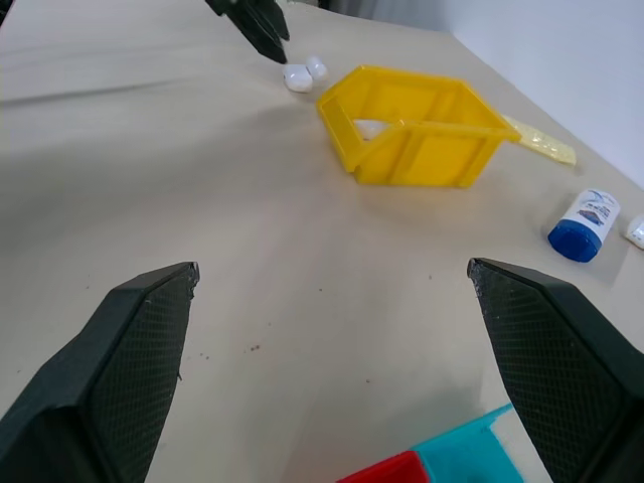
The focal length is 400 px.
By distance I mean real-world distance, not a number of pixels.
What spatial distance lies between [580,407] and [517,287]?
2.5 centimetres

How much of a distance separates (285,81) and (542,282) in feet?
1.68

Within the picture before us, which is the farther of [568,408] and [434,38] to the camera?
[434,38]

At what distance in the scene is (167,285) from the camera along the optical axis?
0.08 m

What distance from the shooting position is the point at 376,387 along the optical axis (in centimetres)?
26.4

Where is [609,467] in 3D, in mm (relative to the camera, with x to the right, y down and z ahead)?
(44, 34, 59)

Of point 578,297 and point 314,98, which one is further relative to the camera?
point 314,98

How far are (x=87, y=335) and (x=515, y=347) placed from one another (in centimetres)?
8.0

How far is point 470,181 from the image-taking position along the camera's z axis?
0.45 metres

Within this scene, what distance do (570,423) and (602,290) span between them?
0.41 metres

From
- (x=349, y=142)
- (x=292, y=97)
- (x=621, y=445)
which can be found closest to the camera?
(x=621, y=445)

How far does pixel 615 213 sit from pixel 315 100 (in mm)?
391

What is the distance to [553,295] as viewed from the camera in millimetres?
73

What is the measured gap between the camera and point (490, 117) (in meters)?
0.44

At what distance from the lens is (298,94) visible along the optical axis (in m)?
0.53

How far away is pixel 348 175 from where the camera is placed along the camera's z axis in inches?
17.01

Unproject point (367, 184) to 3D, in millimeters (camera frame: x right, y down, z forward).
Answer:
(54, -60, 426)

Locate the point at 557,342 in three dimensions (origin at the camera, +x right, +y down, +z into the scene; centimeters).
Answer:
(4.2, 1.8, 6.8)

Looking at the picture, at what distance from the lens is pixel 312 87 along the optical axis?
0.54m

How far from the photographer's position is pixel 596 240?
40.7cm

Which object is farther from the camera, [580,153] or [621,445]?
[580,153]

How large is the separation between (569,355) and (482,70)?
87.0 centimetres

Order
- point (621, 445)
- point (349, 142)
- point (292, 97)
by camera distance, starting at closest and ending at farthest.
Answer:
point (621, 445)
point (349, 142)
point (292, 97)
